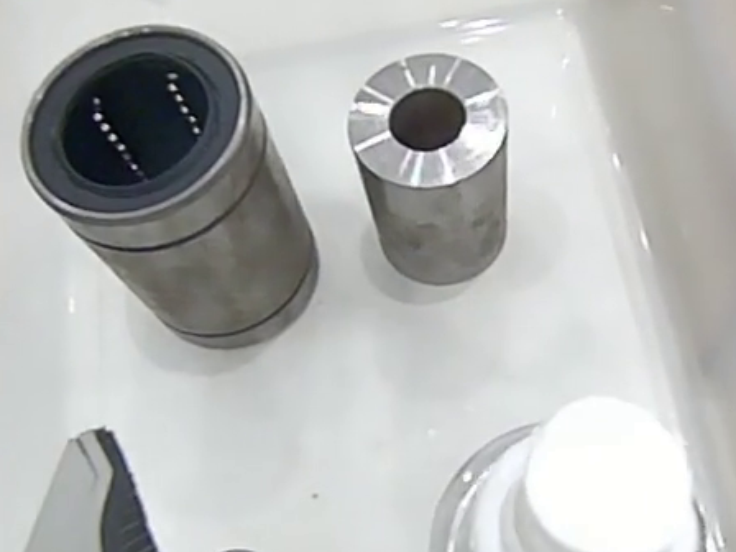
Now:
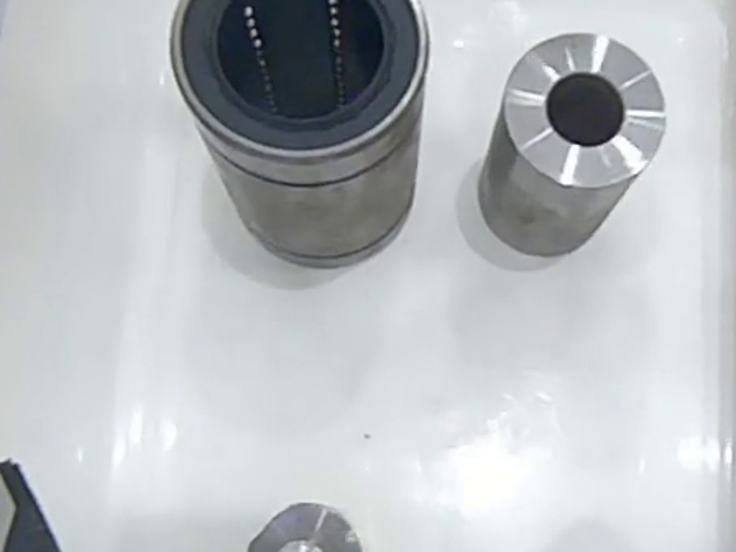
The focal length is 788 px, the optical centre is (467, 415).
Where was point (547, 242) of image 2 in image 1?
[452, 265]
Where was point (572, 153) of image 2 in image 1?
[415, 156]
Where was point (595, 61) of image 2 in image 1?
[434, 78]
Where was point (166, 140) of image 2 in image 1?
[87, 271]
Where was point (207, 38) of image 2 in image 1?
[52, 140]
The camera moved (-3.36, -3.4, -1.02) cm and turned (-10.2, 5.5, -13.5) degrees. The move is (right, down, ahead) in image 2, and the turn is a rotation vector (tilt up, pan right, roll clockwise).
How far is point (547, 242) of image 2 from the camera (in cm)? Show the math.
In image 1: (452, 265)
Lens distortion: small
Without the rotation = (452, 265) rotated by (10.2, -5.5, 13.5) degrees = (428, 105)
Shift in y = 105 - 242 = -137 px
Pixels from centre = 105 - 415 = -310 px
Depth = (focal length * move down - pixels from centre * move ahead) / shift = (788 * (-3.4) - (-310) * (-1.02)) / (-137) = (-2679.2 - 316.2) / (-137) = -2995.4 / (-137) = 21.9 cm
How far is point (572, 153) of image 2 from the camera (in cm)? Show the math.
In image 1: (415, 156)
Lens distortion: small
Without the rotation = (415, 156) rotated by (10.2, -5.5, 13.5) degrees = (417, -27)
Shift in y = -27 - 153 = -180 px
Pixels from centre = -27 - 415 = -442 px
Depth = (focal length * move down - pixels from centre * move ahead) / shift = (788 * (-3.4) - (-442) * (-1.02)) / (-180) = (-2679.2 - 450.84) / (-180) = -3130.04 / (-180) = 17.4 cm
